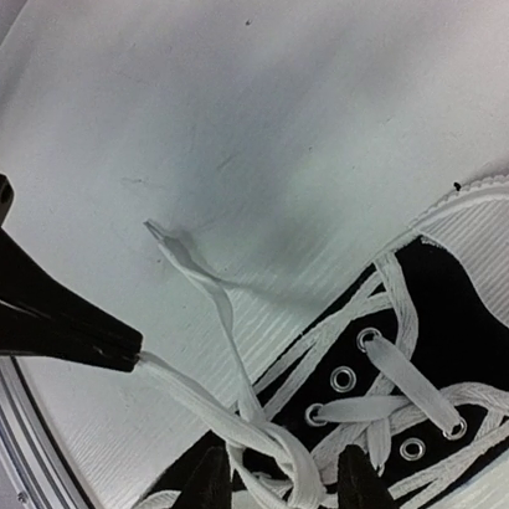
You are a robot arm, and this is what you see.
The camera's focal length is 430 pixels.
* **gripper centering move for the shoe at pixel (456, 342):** Right: 5.4 centimeters, up: 0.1 centimeters
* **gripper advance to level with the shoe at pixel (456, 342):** 4.2 centimeters
